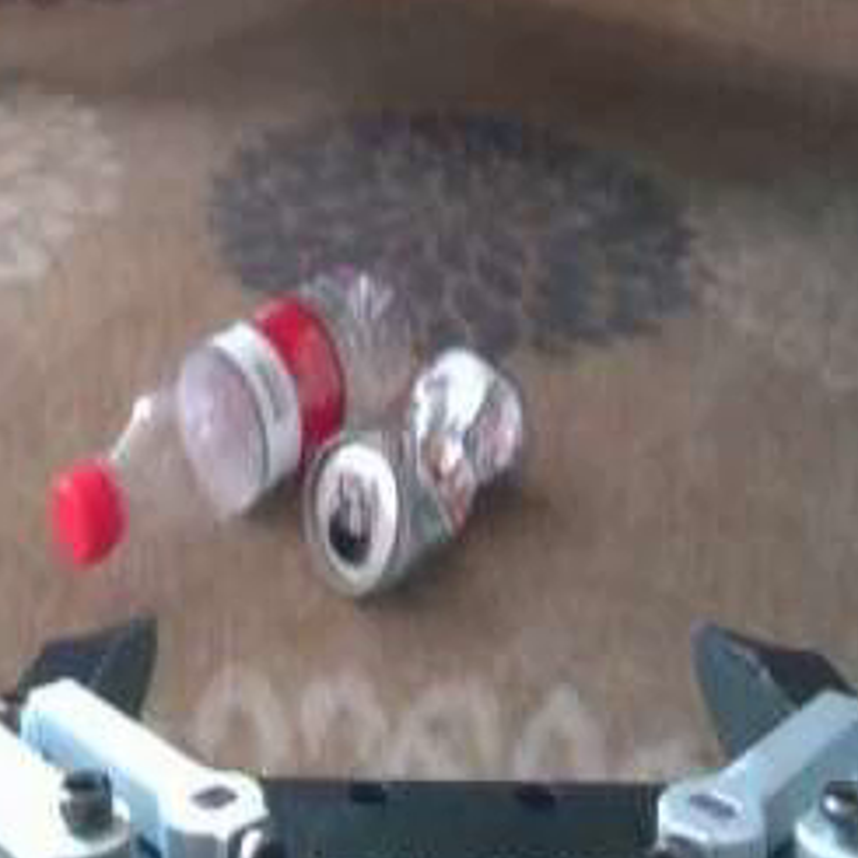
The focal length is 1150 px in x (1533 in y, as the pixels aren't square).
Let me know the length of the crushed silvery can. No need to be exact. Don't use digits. twelve centimetres
